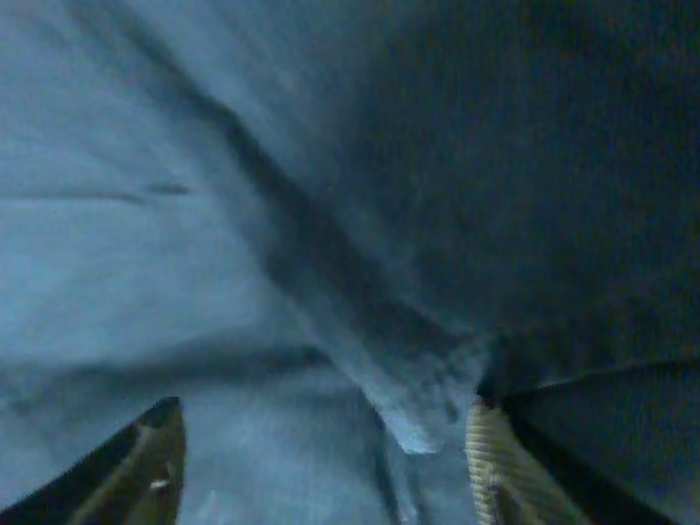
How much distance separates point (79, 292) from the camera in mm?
130

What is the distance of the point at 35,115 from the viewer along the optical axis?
0.122m

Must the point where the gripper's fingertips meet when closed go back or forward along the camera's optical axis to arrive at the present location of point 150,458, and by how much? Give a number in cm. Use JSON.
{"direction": "back", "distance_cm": 2.0}

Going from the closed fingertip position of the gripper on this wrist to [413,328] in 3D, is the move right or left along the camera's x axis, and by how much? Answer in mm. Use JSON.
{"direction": "right", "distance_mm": 20}

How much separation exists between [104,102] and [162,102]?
0.058ft

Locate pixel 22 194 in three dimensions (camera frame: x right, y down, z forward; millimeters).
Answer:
(-94, -20, 130)

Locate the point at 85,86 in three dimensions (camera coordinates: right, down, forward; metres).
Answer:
(-0.068, -0.045, 0.116)

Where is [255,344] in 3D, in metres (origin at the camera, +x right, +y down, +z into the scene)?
(-0.025, 0.022, 0.123)

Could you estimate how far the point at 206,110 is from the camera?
0.109 m

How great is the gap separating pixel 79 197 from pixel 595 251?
12.8 centimetres

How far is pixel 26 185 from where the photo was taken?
129 millimetres

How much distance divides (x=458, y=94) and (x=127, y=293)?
96mm

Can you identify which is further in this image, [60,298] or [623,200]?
[60,298]

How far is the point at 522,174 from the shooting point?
96mm

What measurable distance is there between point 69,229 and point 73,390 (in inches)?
2.03

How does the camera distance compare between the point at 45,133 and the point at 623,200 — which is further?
the point at 45,133

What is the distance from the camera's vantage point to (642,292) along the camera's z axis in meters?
0.100

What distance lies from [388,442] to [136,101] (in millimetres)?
106

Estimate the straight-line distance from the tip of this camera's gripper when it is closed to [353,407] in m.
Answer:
0.027

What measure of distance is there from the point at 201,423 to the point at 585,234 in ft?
0.354

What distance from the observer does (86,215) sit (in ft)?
0.412

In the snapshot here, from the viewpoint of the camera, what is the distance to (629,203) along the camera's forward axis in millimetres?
94

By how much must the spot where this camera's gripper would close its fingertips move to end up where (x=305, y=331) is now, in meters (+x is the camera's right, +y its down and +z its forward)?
(-0.006, -0.017, 0.023)

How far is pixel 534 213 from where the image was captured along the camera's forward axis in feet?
0.324
